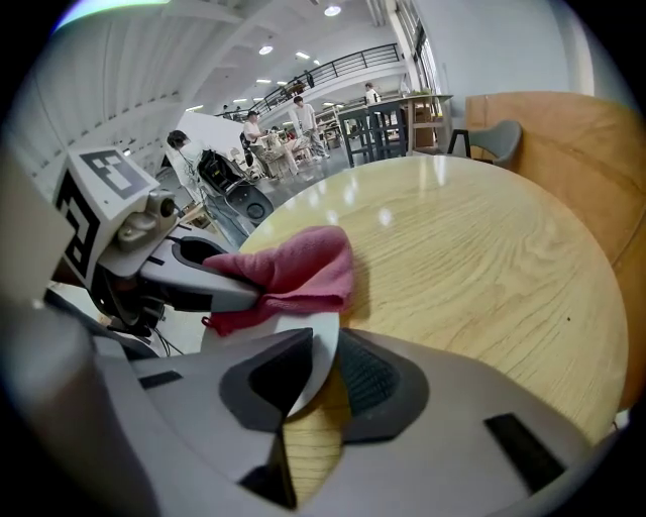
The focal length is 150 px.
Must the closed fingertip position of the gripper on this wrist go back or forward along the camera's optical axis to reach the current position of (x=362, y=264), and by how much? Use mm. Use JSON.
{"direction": "forward", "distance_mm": 44}

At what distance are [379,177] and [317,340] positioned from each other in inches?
12.45

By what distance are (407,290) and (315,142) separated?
4.22m

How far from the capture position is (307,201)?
317 millimetres

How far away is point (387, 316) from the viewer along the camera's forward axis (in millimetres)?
107

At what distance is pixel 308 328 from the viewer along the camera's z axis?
4.13 inches

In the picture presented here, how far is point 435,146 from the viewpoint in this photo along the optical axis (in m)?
1.99

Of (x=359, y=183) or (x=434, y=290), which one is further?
(x=359, y=183)

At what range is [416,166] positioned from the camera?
0.28m

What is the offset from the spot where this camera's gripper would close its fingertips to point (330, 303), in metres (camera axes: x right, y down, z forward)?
(0.012, -0.010, 0.015)

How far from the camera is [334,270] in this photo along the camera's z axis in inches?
5.35

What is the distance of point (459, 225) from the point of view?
139mm

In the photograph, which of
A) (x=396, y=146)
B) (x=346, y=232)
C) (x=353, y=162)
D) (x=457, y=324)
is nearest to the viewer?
(x=457, y=324)

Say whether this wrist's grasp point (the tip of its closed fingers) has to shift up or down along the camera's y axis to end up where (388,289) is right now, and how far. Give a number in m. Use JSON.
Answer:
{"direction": "up", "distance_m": 0.021}

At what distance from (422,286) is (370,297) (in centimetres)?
4.5

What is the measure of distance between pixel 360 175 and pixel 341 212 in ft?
0.54

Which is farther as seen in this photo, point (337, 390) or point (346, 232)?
point (346, 232)

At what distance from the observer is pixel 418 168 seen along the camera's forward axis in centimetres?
27.1

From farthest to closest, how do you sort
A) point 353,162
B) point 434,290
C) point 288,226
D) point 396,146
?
point 353,162 → point 396,146 → point 288,226 → point 434,290

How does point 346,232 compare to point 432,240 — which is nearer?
point 432,240

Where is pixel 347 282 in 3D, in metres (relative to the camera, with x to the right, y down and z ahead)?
(0.020, 0.026, 0.125)

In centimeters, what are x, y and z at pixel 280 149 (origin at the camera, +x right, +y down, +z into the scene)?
(-91.6, -211.6, 272.7)

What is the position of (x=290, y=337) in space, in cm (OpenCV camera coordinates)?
(-2.2, 5.6, 9.0)

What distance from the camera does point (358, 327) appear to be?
0.358ft

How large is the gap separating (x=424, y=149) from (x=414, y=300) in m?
3.03

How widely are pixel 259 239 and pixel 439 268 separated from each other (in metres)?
0.27

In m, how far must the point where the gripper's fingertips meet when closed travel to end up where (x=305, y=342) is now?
0.02
